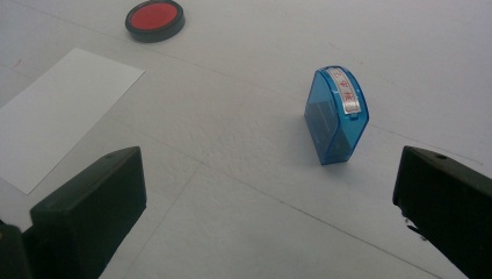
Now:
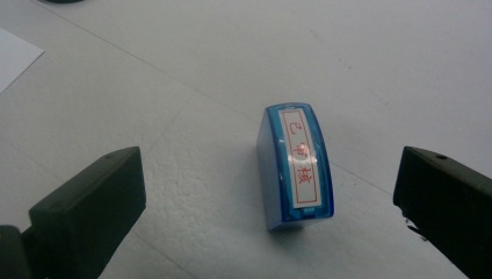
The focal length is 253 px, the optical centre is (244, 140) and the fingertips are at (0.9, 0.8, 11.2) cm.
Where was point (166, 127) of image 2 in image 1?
[238, 109]
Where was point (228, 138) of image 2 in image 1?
[282, 112]
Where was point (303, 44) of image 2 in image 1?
[325, 52]
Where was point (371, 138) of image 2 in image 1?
[386, 104]
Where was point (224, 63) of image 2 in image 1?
[271, 67]
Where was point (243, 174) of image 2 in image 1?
[297, 133]
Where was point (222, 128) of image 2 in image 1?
[277, 106]
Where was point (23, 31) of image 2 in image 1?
[129, 61]
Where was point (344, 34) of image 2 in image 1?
[353, 43]
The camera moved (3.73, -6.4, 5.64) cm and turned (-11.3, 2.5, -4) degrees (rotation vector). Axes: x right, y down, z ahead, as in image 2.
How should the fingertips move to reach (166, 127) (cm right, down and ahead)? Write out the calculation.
Match in image 1: (238, 109)
Lens distortion: small
Without the rotation = (238, 109) rotated by (11.3, -2.5, 4) degrees = (230, 56)
Disparity in y = 56 - 127 = -71 px
Pixels from centre = 56 - 140 = -84 px
Depth = (focal length · move down - pixels from centre · move ahead) / disparity = (253 · (-6.4) - (-84) · 5.64) / (-71) = (-1619.2 - (-473.76)) / (-71) = -1145.44 / (-71) = 16.1 cm
Right of the camera = (x - centre x) · depth / focal length = (166 - 244) · 16.1 / 253 = -5.0 cm
Down from the camera = (y - centre y) · depth / focal length = (127 - 140) · 16.1 / 253 = -0.8 cm
From the fingertips = (right, down, depth) - fingertips = (-5.0, -0.8, 16.1) - (0.9, 0.8, 11.2) = (-5.9, -1.6, 4.9) cm
Would closing now pinch that exact spot? no
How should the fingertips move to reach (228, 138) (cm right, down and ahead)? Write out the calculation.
Match in image 1: (282, 112)
Lens distortion: small
Without the rotation = (282, 112) rotated by (11.3, -2.5, 4) degrees = (276, 63)
Disparity in y = 63 - 138 = -75 px
Pixels from centre = 63 - 140 = -77 px
Depth = (focal length · move down - pixels from centre · move ahead) / disparity = (253 · (-6.4) - (-77) · 5.64) / (-75) = (-1619.2 - (-434.28)) / (-75) = -1184.92 / (-75) = 15.8 cm
Right of the camera = (x - centre x) · depth / focal length = (228 - 244) · 15.8 / 253 = -1.0 cm
Down from the camera = (y - centre y) · depth / focal length = (138 - 140) · 15.8 / 253 = -0.1 cm
From the fingertips = (right, down, depth) - fingertips = (-1.0, -0.1, 15.8) - (0.9, 0.8, 11.2) = (-1.9, -0.9, 4.6) cm
Would closing now pinch that exact spot? no
